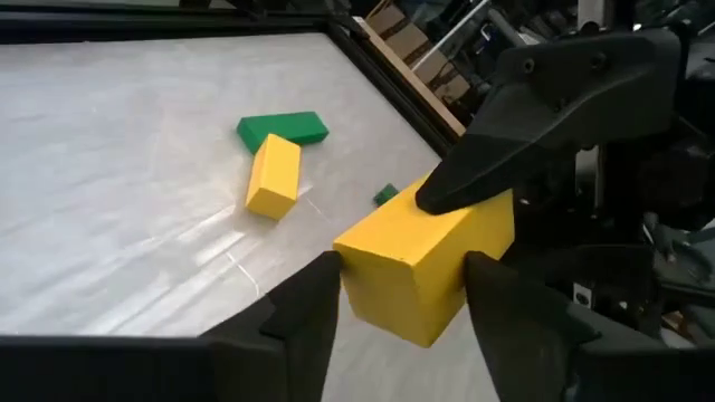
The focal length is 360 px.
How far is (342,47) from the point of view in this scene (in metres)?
0.545

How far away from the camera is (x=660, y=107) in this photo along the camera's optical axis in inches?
4.44

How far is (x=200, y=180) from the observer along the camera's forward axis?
269 mm

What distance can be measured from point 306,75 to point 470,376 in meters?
0.375

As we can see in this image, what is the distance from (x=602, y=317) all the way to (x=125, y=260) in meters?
0.231

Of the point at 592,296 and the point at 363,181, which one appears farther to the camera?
the point at 363,181

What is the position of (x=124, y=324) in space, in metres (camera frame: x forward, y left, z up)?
(0.191, 0.126, -0.064)

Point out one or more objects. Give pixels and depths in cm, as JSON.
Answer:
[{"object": "yellow block", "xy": [419, 262], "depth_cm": 9.3}, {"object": "green block", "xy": [284, 127], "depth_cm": 33.5}]

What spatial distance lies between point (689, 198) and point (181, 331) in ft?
0.820

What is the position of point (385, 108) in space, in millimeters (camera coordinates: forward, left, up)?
(522, -36, 138)

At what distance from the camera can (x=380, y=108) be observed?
512mm

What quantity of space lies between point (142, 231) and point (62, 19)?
0.178 m

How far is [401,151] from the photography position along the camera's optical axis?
477 millimetres

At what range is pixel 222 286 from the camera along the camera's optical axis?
0.234 meters

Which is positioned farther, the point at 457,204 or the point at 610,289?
the point at 610,289

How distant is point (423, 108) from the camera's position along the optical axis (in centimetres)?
56.3

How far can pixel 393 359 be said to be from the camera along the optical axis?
0.282 metres

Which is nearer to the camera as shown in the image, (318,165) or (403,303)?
(403,303)
